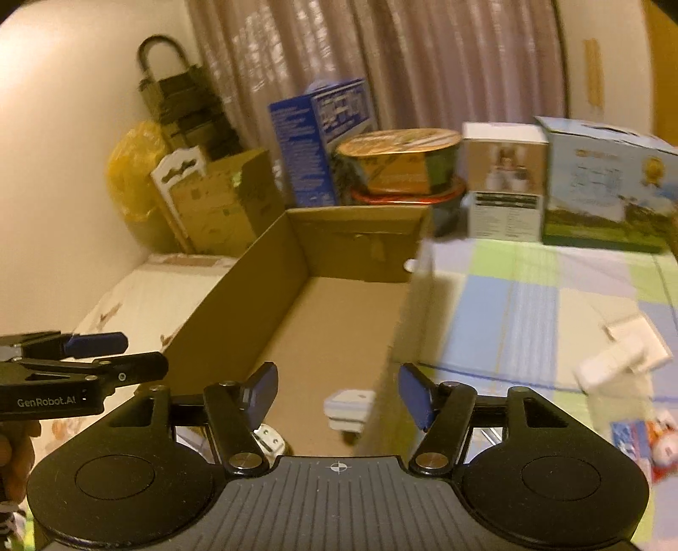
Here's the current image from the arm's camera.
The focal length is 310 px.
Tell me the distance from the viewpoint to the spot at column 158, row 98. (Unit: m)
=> Maybe 1.280 m.
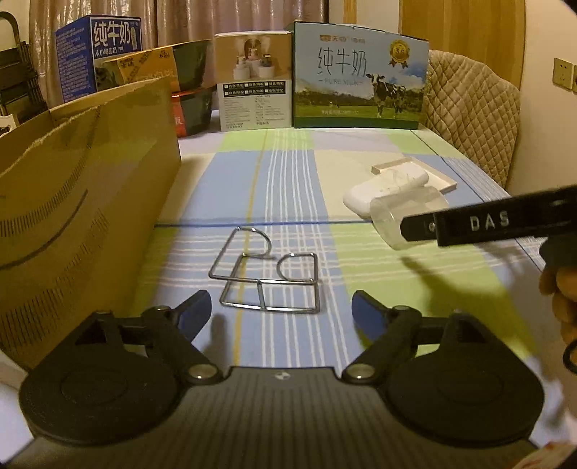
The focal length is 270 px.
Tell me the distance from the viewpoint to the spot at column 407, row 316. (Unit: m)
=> Maybe 0.090 m.
